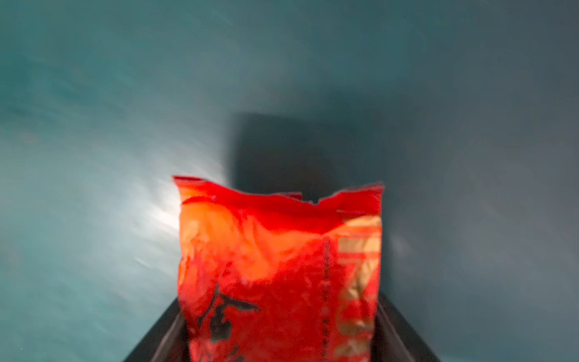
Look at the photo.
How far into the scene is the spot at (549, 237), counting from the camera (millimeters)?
99 mm

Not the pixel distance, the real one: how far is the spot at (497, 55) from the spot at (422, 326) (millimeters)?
88 mm

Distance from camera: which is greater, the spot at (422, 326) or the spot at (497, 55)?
The spot at (422, 326)

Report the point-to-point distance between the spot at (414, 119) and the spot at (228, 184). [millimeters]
65 mm

